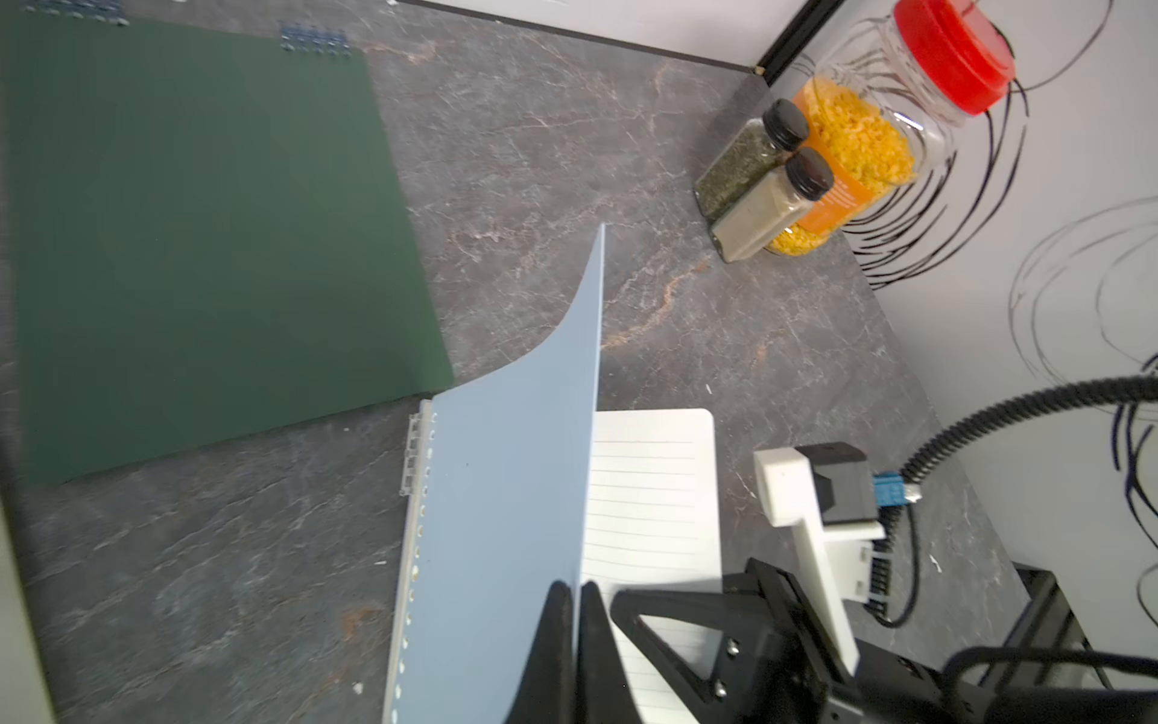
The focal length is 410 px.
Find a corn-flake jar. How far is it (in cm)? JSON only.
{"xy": [918, 71], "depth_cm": 31.1}
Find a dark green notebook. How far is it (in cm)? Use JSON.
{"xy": [223, 300], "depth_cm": 22.8}
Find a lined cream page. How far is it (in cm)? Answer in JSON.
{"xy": [653, 506], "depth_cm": 22.9}
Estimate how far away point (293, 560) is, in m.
0.206
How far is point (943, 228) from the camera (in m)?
0.509
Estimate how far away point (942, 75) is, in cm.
30.5
